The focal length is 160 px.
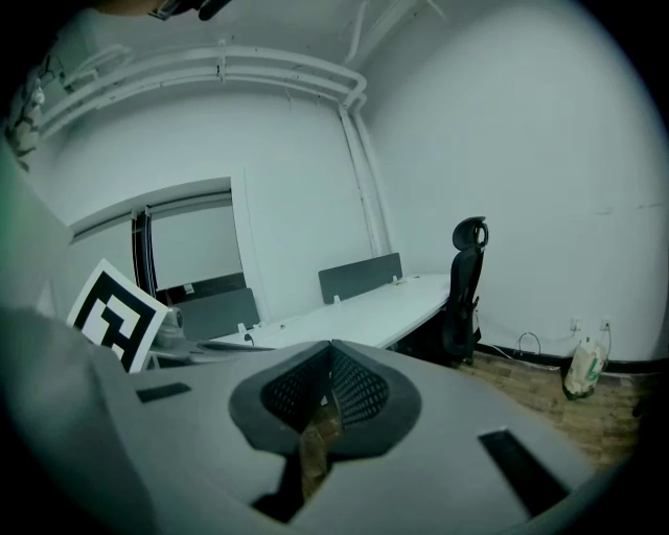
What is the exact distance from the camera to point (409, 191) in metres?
1.298

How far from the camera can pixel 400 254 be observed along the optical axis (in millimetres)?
1492

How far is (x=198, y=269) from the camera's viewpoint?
94.2 centimetres

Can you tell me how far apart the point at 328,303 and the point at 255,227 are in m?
0.721

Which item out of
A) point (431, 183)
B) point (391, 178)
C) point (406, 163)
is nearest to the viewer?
point (431, 183)

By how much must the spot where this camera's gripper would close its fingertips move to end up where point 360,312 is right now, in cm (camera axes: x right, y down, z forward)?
(16.1, 21.6, 73.6)

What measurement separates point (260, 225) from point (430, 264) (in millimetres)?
1417

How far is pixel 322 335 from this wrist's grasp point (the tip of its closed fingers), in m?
0.620

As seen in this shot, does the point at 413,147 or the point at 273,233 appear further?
the point at 413,147

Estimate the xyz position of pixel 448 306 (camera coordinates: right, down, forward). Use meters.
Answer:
(0.614, 0.224, 0.707)

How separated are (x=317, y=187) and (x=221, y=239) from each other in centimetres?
85.4

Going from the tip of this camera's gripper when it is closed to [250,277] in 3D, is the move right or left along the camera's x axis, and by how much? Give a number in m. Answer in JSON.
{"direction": "left", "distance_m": 0.518}

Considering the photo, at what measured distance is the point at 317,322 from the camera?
833 mm

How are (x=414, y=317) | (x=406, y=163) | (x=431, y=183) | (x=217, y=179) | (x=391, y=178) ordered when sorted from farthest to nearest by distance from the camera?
(x=391, y=178) > (x=406, y=163) > (x=431, y=183) > (x=217, y=179) > (x=414, y=317)

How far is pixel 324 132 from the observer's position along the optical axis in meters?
1.291

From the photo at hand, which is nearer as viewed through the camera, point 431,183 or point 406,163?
point 431,183

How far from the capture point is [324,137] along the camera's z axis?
4.218 feet

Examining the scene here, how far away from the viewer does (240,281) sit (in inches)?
42.78

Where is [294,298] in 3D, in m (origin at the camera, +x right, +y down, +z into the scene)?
(-0.265, 0.241, 1.080)

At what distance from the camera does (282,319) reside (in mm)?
1029

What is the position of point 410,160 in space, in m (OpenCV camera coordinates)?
(0.715, -0.950, 1.210)

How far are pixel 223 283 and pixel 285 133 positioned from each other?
1340 millimetres

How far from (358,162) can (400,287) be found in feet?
4.067

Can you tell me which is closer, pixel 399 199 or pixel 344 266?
pixel 344 266

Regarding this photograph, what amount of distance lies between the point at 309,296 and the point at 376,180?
127.4 centimetres

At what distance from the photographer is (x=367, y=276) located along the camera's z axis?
122.3 centimetres

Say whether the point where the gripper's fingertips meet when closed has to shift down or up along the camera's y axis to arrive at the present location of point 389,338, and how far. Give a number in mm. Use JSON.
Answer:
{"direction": "down", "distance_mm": 226}
